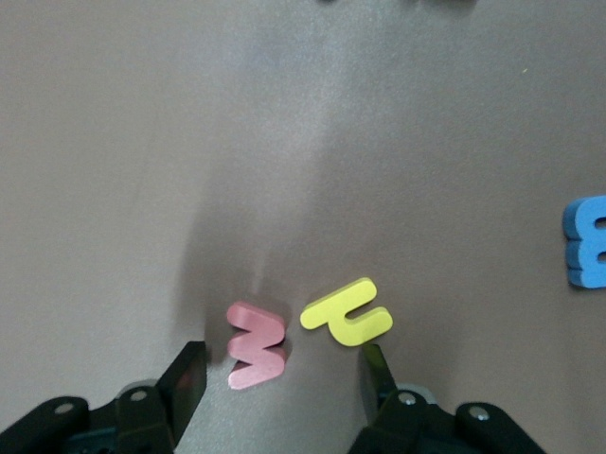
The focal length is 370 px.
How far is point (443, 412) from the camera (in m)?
0.113
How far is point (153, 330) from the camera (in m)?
0.161
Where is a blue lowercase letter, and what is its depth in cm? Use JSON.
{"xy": [587, 241], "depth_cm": 14.5}
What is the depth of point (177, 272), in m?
0.159
